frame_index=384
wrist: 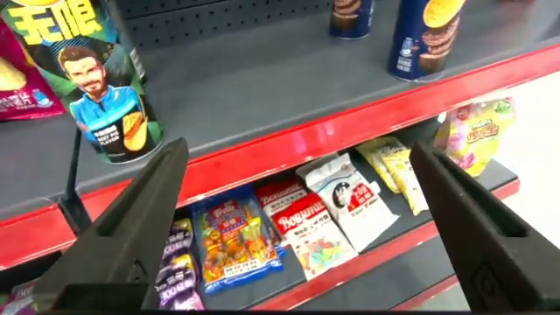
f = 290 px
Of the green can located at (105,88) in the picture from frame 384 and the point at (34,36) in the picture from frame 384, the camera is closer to the point at (34,36) in the picture from frame 384.
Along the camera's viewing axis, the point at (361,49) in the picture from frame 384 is 41.6 cm out.
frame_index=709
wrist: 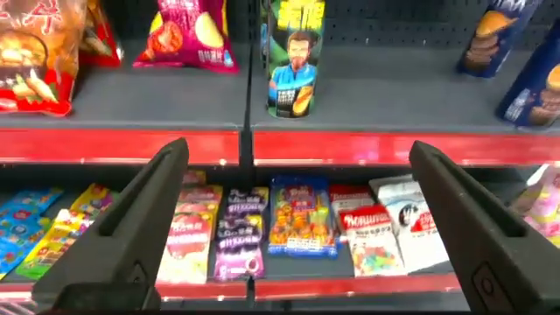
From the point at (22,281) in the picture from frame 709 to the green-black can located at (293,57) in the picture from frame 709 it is 75.2 cm.
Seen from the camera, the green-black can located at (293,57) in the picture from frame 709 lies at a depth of 32.0 cm.
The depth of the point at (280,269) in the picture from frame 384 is 60.1 cm.
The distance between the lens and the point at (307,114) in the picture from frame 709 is 37.7 cm.
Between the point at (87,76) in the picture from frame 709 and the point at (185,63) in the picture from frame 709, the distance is 14.8 cm.
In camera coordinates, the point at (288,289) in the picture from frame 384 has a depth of 57.8 cm.
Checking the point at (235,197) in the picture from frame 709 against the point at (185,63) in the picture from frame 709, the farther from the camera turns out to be the point at (235,197) in the picture from frame 709.
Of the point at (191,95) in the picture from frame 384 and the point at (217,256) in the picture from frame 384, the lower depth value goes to the point at (191,95) in the picture from frame 384.
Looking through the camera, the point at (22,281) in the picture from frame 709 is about 62.2 cm away.
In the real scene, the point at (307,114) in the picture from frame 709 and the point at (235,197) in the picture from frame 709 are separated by 45.0 cm, point to point.
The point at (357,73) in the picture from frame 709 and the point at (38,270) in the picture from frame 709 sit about 78.7 cm from each other.
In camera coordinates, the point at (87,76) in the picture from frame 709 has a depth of 43.9 cm.
